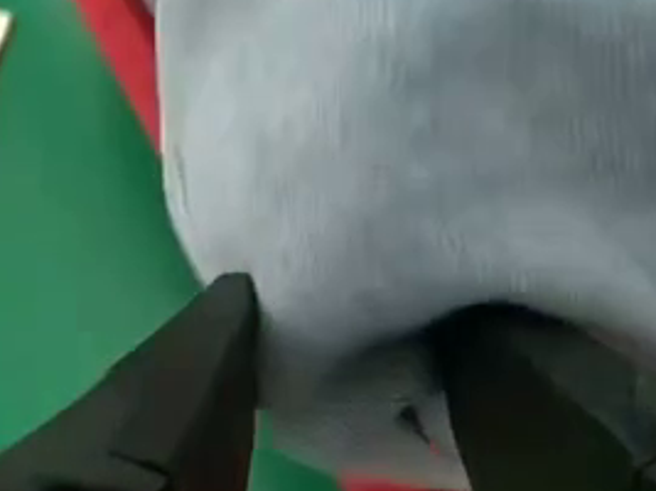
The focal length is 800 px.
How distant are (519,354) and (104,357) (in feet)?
1.196

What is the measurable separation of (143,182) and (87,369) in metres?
0.112

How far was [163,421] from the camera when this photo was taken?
65 millimetres

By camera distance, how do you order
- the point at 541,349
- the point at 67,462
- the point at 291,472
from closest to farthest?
the point at 67,462, the point at 541,349, the point at 291,472

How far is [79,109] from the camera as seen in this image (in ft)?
1.569

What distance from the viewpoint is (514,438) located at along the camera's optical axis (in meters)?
0.087

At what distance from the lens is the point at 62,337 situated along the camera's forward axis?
422 mm

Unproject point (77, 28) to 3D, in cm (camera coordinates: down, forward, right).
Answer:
(-14.2, 50.3, -16.4)

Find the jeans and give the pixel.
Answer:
(544, 62)

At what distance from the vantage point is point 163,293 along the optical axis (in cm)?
43.3

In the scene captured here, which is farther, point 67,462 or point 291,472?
point 291,472

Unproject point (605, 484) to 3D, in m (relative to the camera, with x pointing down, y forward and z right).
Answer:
(0.020, 0.069, 0.023)

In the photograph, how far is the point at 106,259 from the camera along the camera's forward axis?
44.0 centimetres

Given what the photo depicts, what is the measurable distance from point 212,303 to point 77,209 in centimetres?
38.3

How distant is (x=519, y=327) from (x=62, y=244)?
15.43 inches

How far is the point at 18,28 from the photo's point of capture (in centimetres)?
50.1

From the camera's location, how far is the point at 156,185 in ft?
1.506
